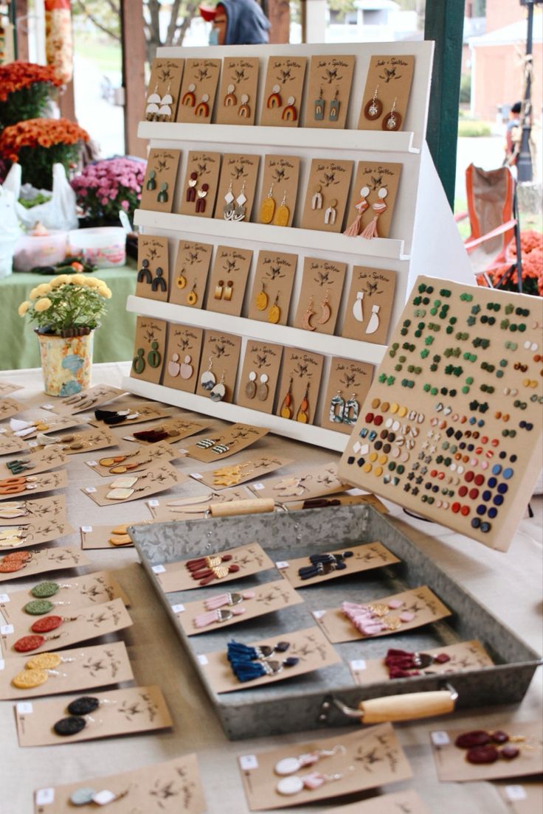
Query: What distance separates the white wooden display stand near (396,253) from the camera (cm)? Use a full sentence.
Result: The camera is separated from the white wooden display stand near (396,253) by 182.1 cm.
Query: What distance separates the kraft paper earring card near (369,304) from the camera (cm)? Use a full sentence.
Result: The camera is separated from the kraft paper earring card near (369,304) by 186.5 cm.
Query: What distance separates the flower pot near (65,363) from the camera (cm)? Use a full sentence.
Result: The camera is separated from the flower pot near (65,363) by 215.5 cm.
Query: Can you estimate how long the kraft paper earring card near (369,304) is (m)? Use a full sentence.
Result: The length of the kraft paper earring card near (369,304) is about 0.102 m.
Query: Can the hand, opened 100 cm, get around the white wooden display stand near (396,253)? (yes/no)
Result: yes
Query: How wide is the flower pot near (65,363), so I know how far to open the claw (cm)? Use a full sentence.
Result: The real-world width of the flower pot near (65,363) is close to 9.5 cm.
